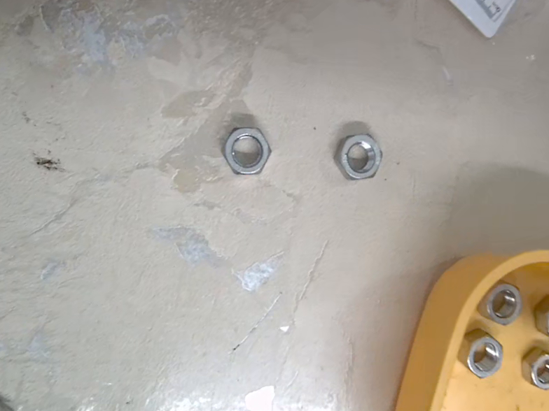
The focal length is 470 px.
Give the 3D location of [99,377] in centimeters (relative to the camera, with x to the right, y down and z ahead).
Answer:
(-9.1, 8.6, 26.6)

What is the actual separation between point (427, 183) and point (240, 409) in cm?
16.5

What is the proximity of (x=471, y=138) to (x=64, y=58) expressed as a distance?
0.751 ft

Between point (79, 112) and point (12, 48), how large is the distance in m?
0.041

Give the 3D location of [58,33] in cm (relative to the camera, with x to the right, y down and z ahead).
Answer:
(-10.7, -8.2, 25.6)

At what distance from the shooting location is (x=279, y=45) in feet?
0.868

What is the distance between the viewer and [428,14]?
0.883 ft

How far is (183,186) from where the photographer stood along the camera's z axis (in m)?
0.265

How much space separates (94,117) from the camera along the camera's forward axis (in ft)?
0.851

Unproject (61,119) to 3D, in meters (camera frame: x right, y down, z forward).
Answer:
(-0.106, -0.041, 0.258)

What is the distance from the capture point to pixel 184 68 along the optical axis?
0.262 m

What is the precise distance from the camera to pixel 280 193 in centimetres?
26.9

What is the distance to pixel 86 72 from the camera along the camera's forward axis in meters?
0.258

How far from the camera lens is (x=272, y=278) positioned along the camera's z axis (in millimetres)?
271

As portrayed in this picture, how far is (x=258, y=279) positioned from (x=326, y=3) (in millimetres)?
151

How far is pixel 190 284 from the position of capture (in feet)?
0.877

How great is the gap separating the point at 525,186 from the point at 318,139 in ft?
0.446

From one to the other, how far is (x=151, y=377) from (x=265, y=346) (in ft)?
0.205
